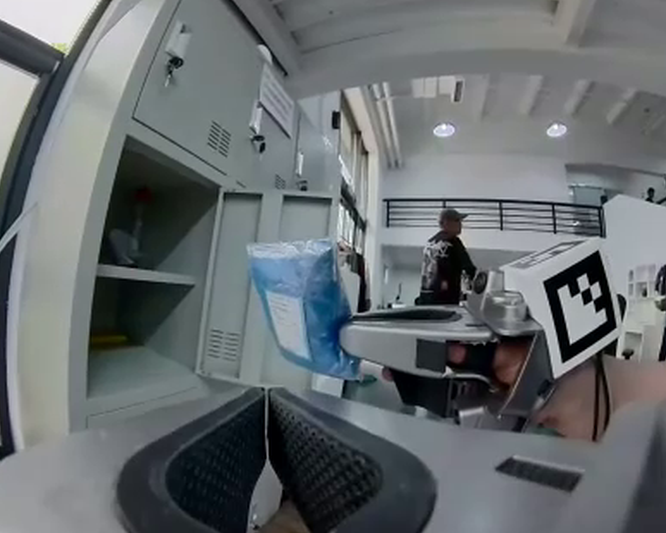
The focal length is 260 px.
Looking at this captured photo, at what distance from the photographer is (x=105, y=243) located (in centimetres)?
52.6

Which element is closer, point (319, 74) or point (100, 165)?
point (100, 165)

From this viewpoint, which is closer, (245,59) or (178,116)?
(178,116)

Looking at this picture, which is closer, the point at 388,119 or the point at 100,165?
the point at 100,165

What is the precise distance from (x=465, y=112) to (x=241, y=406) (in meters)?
6.268

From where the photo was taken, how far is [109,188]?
0.275m

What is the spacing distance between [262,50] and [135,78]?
529 mm

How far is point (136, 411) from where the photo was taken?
324 millimetres

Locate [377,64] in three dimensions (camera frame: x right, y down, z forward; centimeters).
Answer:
(36.9, -132.8, 152.4)

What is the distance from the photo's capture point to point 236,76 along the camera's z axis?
528 millimetres

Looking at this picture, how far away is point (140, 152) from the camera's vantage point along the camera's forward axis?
335 millimetres

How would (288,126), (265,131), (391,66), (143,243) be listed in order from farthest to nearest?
(391,66)
(288,126)
(265,131)
(143,243)

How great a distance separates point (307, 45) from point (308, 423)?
7.541 feet

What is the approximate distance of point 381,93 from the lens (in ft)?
15.261

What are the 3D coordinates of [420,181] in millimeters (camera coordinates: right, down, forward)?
(2049, -1907, 5927)

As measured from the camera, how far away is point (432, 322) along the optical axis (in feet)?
0.602

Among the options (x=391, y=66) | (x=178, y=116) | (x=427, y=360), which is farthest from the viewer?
(x=391, y=66)

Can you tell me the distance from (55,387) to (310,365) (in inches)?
15.80

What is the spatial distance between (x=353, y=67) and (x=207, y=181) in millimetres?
1659

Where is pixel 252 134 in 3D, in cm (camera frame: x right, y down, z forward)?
(-19.8, -35.0, 61.5)

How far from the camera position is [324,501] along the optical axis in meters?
0.072

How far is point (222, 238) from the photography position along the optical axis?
1.714 feet

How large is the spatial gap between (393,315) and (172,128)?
468 millimetres
